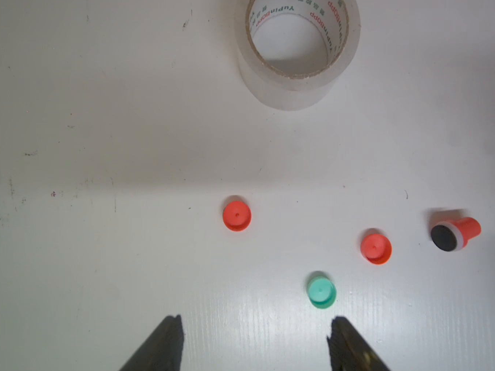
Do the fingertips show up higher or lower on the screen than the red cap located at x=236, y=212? lower
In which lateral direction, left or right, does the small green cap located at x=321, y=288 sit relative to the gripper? right
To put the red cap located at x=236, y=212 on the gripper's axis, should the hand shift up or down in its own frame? down
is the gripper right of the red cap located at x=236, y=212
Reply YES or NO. YES
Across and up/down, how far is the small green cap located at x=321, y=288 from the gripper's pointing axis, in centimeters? right 6.1 centimeters, down 9.1 centimeters
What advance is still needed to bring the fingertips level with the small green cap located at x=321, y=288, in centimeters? 10.4 centimeters
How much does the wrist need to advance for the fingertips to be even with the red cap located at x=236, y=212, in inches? 5.2 inches
